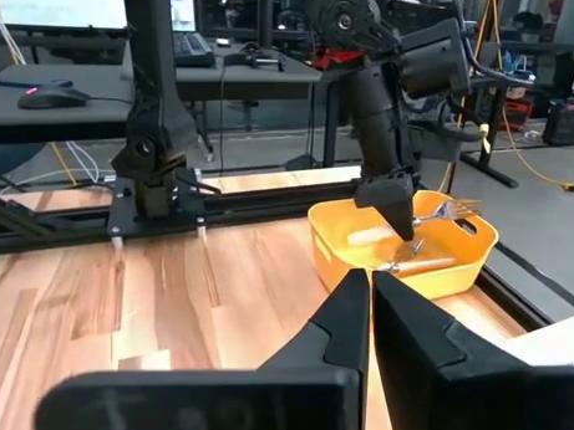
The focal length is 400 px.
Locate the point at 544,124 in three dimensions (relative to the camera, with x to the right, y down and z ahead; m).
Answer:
(2.708, -0.953, 3.960)

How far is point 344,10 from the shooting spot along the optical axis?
374 millimetres

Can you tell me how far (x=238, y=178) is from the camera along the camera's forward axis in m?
0.750

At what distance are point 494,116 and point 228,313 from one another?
10.218 feet

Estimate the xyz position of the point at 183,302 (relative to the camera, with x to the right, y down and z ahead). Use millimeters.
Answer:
(-112, 96, 459)

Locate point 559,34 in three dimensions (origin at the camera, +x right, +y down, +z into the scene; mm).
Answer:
(3142, -2098, 4313)

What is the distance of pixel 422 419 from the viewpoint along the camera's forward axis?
0.061m

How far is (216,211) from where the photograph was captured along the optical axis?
2.025 feet

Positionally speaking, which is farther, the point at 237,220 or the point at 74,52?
the point at 74,52

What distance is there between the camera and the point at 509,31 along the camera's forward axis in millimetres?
4310

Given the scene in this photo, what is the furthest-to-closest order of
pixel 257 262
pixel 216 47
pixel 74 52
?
pixel 74 52 > pixel 216 47 > pixel 257 262

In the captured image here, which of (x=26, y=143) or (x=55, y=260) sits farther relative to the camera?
(x=26, y=143)

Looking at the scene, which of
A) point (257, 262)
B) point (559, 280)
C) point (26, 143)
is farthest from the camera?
point (559, 280)

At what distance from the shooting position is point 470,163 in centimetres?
318.6

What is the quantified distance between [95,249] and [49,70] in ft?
2.921

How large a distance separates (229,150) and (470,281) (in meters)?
3.001

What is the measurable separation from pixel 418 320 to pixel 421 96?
0.373m

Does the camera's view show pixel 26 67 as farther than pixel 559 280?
No

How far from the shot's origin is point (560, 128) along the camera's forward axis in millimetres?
3587

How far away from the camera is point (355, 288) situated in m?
0.089

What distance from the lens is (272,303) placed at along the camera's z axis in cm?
45.8

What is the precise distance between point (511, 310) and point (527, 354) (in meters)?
0.149

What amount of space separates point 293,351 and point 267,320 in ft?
1.257
